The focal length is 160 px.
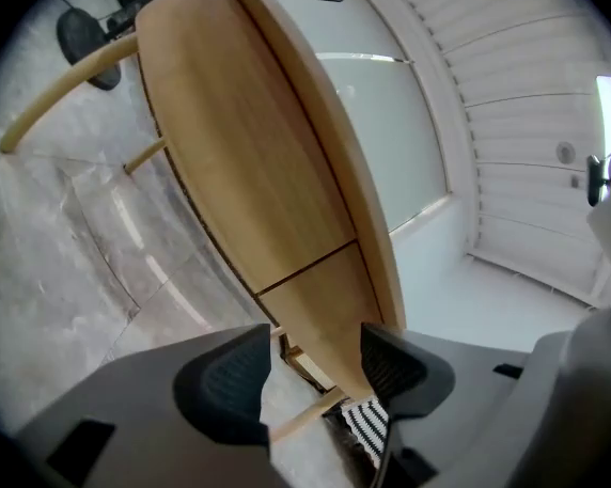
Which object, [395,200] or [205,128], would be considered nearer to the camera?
[205,128]

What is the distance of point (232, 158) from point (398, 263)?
5.519 feet

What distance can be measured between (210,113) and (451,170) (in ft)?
8.966

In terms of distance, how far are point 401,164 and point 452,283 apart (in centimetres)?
186.4

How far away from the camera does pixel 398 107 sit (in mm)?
1286

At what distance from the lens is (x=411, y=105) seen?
4.310 ft

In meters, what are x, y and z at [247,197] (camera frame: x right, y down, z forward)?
(-0.052, -0.041, 0.137)

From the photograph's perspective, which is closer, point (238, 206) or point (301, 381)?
point (238, 206)

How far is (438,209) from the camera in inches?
62.68

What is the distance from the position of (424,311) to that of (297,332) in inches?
91.16

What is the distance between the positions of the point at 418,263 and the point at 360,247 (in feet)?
6.048

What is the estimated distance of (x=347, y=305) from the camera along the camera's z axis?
0.200 m

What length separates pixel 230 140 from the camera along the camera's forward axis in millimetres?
122

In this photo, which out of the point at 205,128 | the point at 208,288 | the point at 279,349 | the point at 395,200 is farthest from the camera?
the point at 395,200

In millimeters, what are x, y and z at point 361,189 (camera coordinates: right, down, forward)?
(48, -47, 130)

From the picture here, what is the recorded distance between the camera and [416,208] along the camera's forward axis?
1.666 metres

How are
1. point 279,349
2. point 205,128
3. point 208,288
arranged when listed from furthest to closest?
point 279,349 → point 208,288 → point 205,128

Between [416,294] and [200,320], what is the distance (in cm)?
216.2

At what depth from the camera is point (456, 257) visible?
189.4cm

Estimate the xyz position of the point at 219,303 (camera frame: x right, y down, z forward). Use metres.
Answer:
(-0.463, 0.317, 0.794)

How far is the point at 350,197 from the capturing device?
0.150m

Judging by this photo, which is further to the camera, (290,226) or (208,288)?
(208,288)

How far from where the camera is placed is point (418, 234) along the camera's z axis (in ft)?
4.774
